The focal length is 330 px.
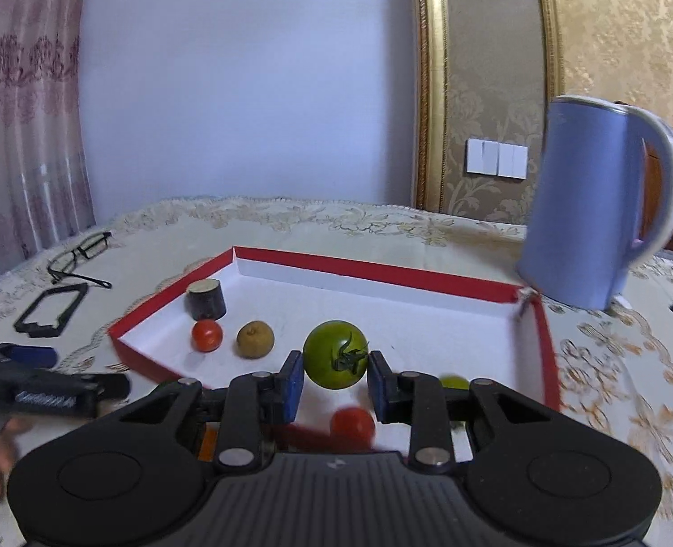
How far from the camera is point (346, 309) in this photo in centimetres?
30.5

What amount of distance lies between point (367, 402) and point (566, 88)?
99.6 cm

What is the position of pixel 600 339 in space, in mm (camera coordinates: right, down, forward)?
(257, 63, 248)

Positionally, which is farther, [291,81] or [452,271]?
[291,81]

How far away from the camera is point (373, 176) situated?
3.020ft

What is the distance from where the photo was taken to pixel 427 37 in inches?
25.67

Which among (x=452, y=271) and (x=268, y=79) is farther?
(x=268, y=79)

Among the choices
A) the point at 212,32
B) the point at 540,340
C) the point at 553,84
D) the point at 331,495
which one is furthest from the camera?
the point at 212,32

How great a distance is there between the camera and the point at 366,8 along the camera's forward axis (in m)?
0.72

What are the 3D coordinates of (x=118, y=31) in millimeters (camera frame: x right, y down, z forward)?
(-779, -877, 773)

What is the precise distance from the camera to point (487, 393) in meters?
0.08

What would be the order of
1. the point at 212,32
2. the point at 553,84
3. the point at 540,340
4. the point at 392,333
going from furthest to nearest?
the point at 212,32 > the point at 553,84 > the point at 392,333 > the point at 540,340

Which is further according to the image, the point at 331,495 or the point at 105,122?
the point at 105,122

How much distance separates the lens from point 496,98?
0.70m

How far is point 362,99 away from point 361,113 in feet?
0.14

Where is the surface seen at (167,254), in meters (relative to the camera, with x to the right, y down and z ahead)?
(-0.247, -0.029, 0.447)

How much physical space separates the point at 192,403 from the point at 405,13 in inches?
39.64

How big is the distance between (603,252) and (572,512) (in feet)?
1.14

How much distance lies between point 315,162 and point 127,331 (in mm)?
785

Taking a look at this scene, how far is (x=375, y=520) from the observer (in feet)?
0.13

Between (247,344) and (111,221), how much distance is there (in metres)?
0.63

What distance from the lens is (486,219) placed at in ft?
2.75

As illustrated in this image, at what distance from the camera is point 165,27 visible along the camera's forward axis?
30.51 inches
